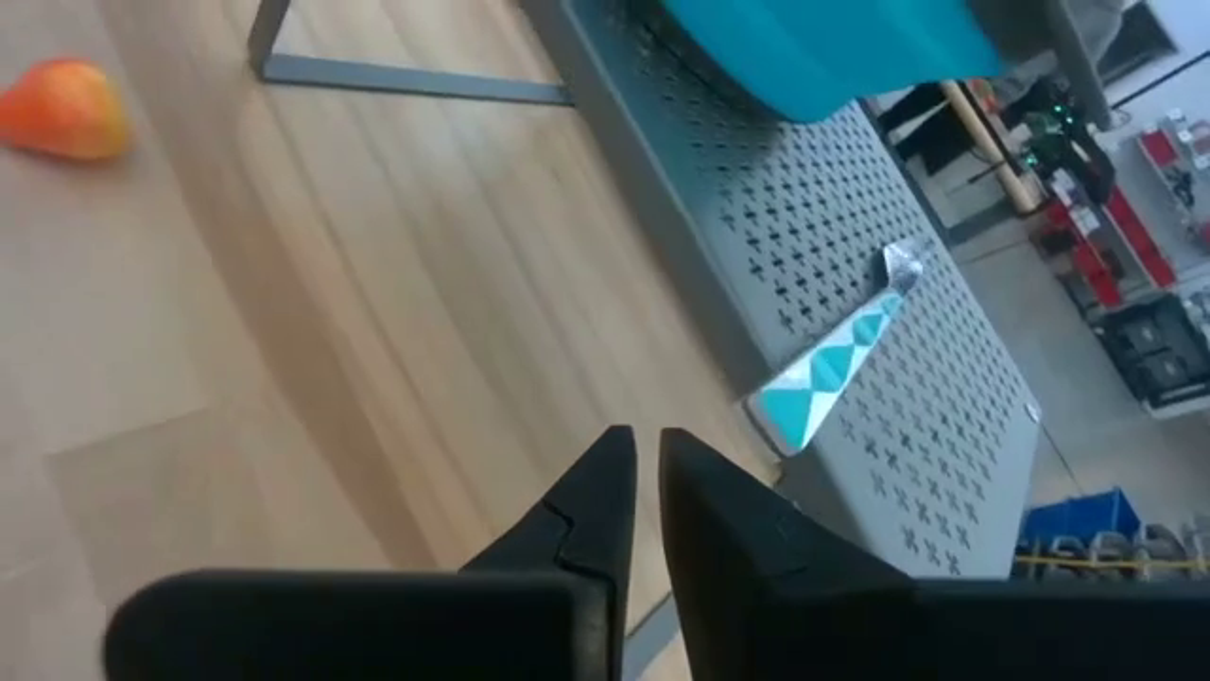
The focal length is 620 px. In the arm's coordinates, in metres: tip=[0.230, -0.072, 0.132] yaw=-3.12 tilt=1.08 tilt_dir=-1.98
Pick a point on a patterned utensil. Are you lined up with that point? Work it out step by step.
Patterned utensil: at (830, 369)
Going straight down, the gripper lands at: (355, 588)
Offset right in the image ≈ 0.053 m
Offset up in the image ≈ 0.033 m
Image right, in the arm's axes = (cos(yaw), sin(yaw)) = (cos(-3.12), sin(-3.12)) = (-1.000, -0.022)
Image up, in the arm's axes = (-sin(yaw), cos(yaw)) = (0.022, -1.000)
Move = offset right * image right + offset up * image up = 0.053 * (-1.000, -0.022) + 0.033 * (0.022, -1.000) = (-0.052, -0.034) m
New position = tip + move = (0.230, -0.072) + (-0.052, -0.034) = (0.178, -0.106) m
Length of the move = sqrt((-0.052)^2 + (-0.034)^2) = 0.062 m
Lined up (within 0.02 m)? 0.062 >= 0.02, so no
